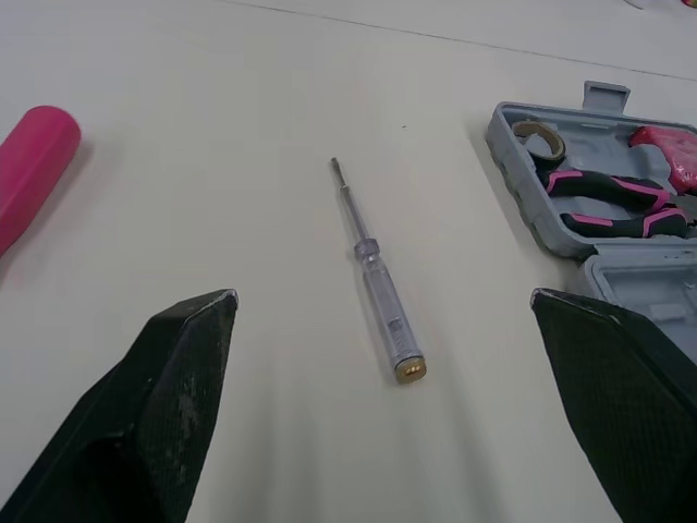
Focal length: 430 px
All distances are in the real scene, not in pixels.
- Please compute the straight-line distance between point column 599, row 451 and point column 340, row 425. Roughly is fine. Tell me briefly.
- approx 10 centimetres
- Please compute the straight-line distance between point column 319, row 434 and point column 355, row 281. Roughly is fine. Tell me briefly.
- approx 7 centimetres
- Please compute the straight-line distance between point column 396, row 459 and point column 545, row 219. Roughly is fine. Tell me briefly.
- approx 15 centimetres
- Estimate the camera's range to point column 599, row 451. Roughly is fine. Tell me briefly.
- It's 8 centimetres away.
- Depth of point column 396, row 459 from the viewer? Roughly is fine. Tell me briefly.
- Close to 16 centimetres.
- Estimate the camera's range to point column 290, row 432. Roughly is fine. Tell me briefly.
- Roughly 16 centimetres from the viewpoint.
